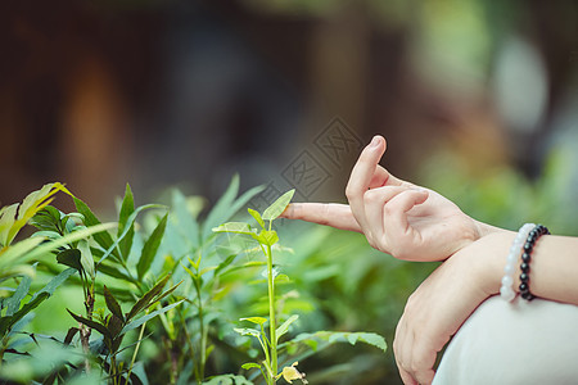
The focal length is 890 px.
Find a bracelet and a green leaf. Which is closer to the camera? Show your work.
Bracelet: at (514, 262), depth: about 68.0 cm
Green leaf: at (125, 222), depth: about 78.5 cm
Compare the depths: 68.0 < 78.5
Closer to the camera: bracelet
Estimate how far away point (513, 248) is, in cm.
68.5
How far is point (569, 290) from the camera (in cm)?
67.2
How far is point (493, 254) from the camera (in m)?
0.694
